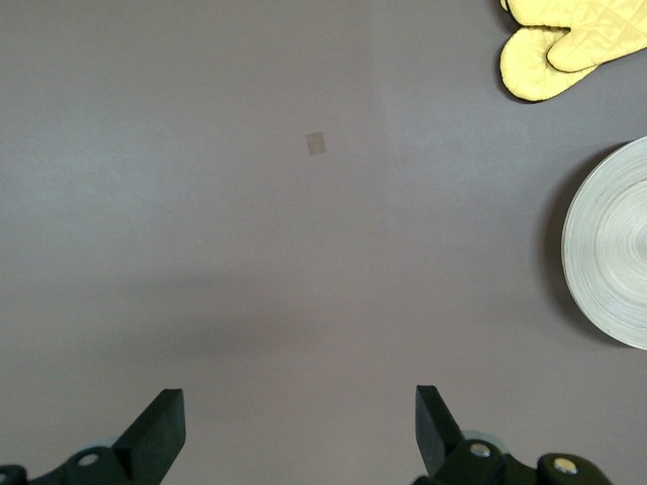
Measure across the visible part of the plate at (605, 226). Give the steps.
Real span ≈ 23.1 cm
Edges: (604, 160), (604, 330)
Span in the image = 330 - 160 = 170 px
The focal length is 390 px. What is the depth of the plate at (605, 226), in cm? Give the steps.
Distance = focal length · real span / span in the image = 390 · 23.1 / 170 = 53.0 cm
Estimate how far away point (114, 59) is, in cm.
55.0
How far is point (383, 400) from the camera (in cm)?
59.3
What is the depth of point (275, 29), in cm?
53.9
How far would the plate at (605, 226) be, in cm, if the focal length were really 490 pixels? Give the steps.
Distance = focal length · real span / span in the image = 490 · 23.1 / 170 = 66.6 cm
